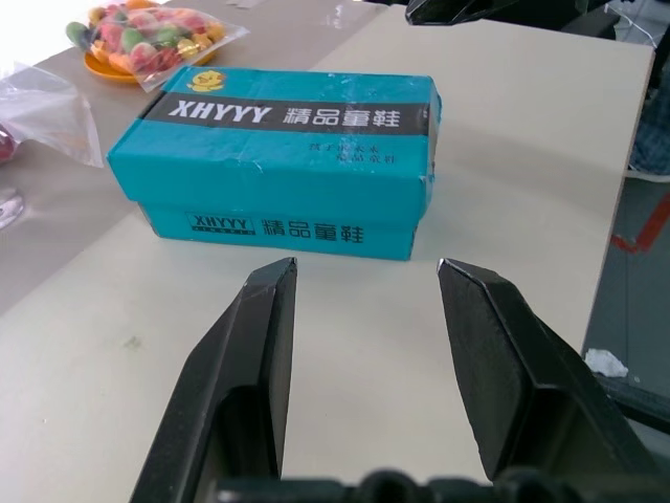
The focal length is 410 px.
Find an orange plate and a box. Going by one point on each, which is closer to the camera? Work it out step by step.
Orange plate: pixel (103, 70), depth ≈ 48.4 cm
Box: pixel (310, 161), depth ≈ 24.4 cm
Compare the depths: 24.4 < 48.4
Closer: box
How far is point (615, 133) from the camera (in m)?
0.393
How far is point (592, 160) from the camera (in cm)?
36.9
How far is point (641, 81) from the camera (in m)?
0.449
